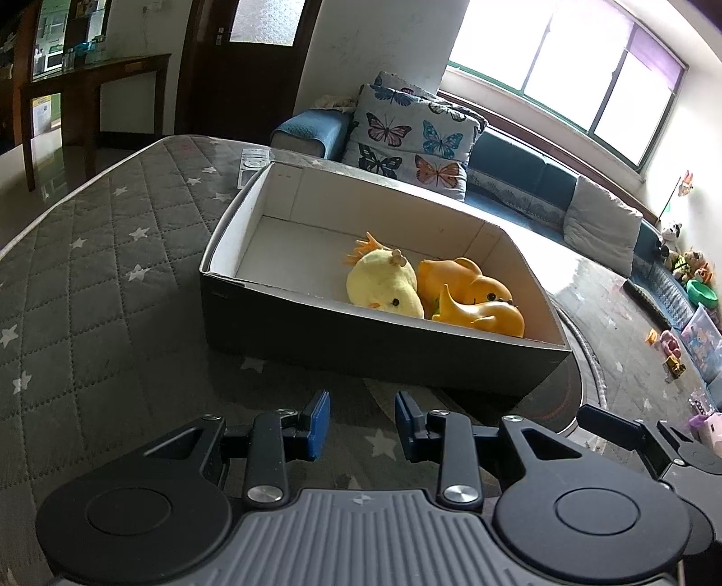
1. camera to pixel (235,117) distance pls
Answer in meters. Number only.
1.901
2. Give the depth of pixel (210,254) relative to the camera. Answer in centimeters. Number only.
19.2
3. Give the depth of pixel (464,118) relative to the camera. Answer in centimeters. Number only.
139.8
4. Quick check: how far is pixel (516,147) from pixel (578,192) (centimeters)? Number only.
49.4
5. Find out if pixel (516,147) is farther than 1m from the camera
Yes
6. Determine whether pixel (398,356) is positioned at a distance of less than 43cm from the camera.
Yes
